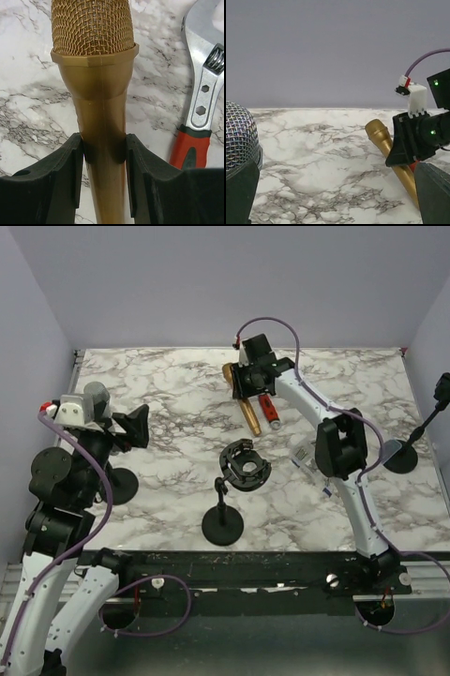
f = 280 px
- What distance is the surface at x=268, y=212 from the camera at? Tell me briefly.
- About 52.3 centimetres from the camera.
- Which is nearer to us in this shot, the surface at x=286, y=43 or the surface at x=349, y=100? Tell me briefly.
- The surface at x=286, y=43, by the look of it.
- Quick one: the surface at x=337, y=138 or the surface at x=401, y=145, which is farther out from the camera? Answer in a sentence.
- I think the surface at x=337, y=138.
